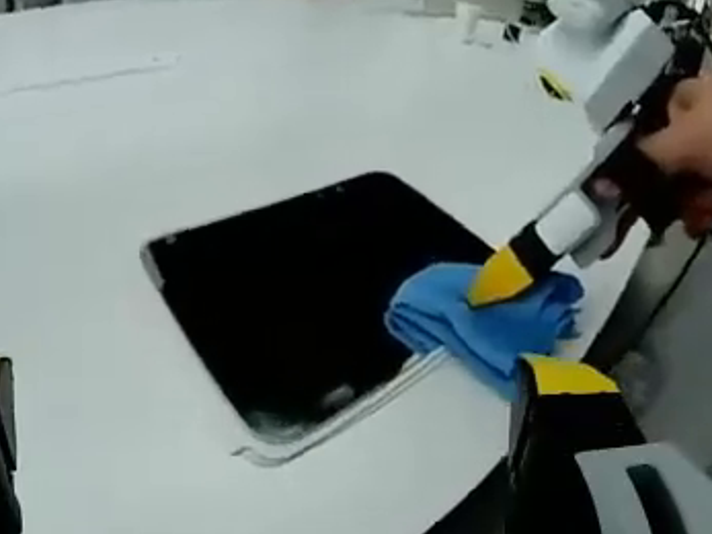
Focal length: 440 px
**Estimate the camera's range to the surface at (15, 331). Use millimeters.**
Depth: 197 mm.

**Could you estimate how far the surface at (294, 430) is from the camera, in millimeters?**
Maybe 207 mm.

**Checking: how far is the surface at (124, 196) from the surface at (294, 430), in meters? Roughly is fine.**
Somewhere around 0.23 m.

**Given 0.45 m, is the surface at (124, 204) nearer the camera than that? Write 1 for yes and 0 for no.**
1

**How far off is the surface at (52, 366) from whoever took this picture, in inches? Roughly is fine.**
Approximately 8 in.

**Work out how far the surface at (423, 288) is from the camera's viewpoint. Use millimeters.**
Approximately 272 mm.

